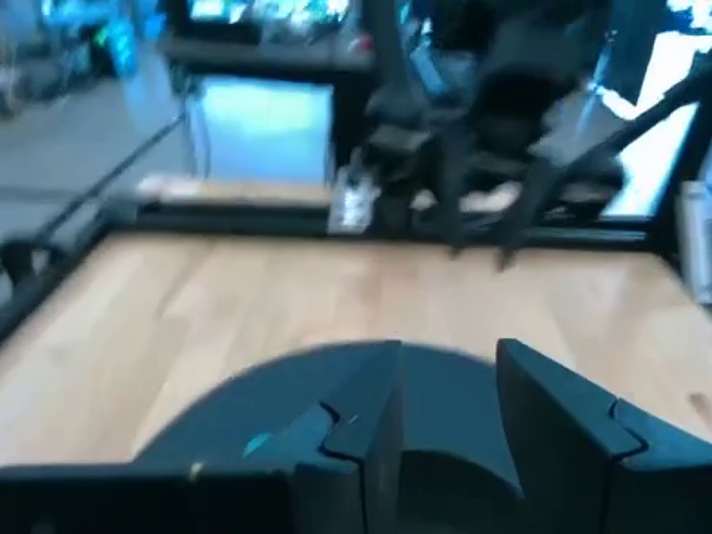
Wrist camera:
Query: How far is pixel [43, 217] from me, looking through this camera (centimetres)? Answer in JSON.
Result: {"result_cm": 247.3}
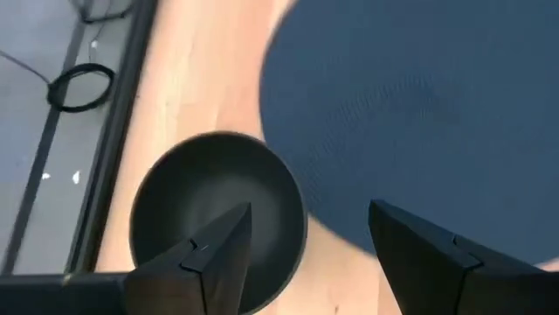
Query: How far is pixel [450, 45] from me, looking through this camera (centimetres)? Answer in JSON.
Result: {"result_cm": 29.0}
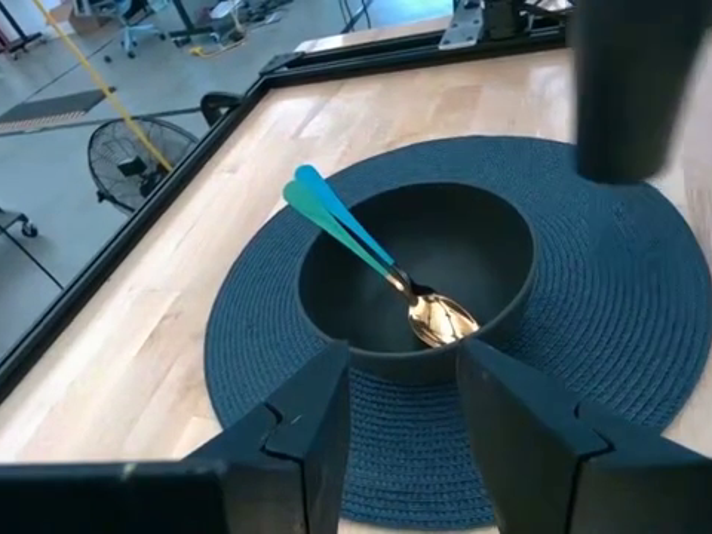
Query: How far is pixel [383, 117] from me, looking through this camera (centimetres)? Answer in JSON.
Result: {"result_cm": 59.0}
